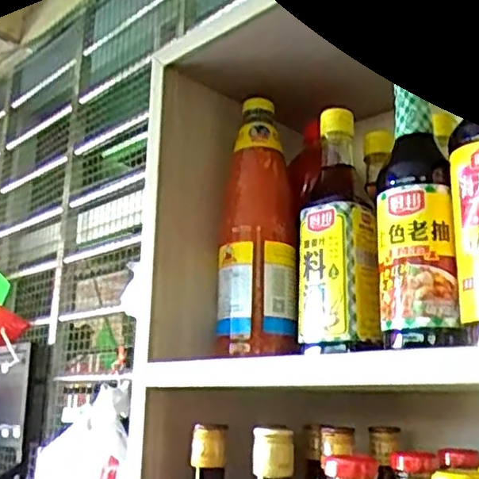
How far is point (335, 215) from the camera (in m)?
0.554
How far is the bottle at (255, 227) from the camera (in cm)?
63.5
